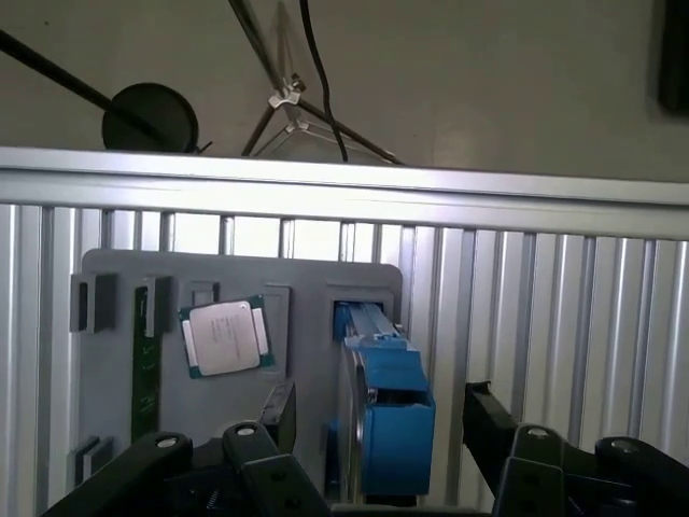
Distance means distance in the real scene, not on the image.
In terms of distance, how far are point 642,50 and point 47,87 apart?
4.944 ft

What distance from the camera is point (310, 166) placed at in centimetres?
28.7

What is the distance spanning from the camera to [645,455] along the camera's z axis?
0.102 metres

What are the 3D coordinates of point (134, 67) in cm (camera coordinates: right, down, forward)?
(-52.0, -48.8, 104.5)

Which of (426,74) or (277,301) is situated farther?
(426,74)

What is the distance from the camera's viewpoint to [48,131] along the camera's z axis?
3.428 feet

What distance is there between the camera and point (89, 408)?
0.890 ft

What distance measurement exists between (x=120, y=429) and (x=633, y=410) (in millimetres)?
342

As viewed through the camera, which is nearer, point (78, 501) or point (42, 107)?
point (78, 501)

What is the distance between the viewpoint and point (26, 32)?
1.045 meters

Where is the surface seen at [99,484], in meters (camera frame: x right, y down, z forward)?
(-0.050, 0.045, 0.087)

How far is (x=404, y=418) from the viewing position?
0.122 meters

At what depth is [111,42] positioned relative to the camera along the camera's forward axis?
104.5cm

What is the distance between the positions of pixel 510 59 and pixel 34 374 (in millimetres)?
1176

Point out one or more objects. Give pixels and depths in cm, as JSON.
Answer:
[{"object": "green memory stick", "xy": [142, 357], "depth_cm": 25.6}, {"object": "disk", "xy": [378, 357], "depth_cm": 14.2}]

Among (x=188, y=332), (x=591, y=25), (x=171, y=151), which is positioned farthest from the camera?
(x=591, y=25)

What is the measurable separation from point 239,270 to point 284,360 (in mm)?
64

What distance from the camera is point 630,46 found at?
1.085 metres
